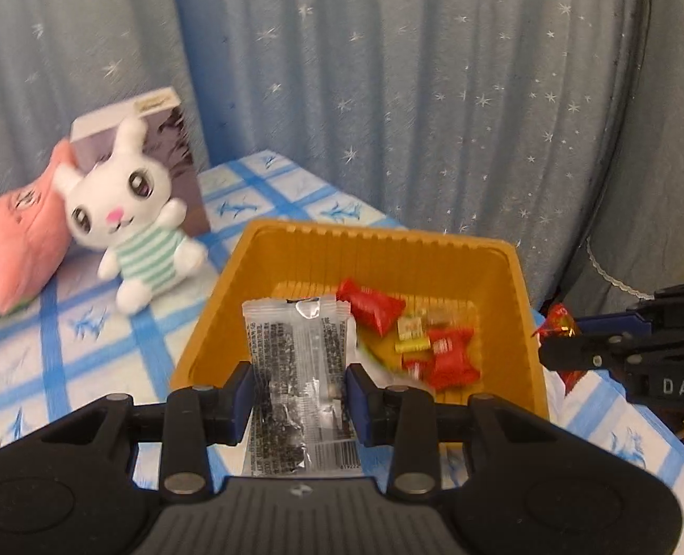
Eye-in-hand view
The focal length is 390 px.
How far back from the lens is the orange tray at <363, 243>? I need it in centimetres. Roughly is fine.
Roughly 39 cm

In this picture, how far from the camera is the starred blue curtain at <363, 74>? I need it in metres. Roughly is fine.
Roughly 0.67 m

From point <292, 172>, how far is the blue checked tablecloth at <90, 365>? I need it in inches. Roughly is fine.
Roughly 17 in

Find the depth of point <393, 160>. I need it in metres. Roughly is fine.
Roughly 0.77 m

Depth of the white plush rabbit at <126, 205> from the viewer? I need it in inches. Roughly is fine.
Roughly 14 in

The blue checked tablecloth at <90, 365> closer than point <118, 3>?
Yep

